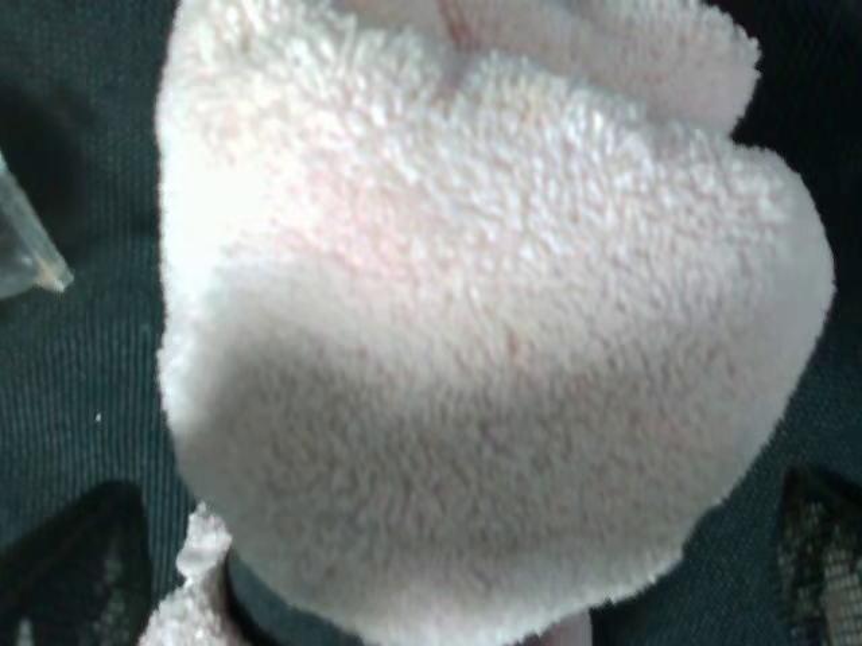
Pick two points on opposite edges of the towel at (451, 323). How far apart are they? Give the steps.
Physical size ≈ 9.0 cm
Endpoints: (166, 323), (823, 323)
Size in the image = 823 - 166 = 657 px
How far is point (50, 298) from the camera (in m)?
0.178
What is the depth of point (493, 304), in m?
0.088
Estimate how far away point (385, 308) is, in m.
0.089
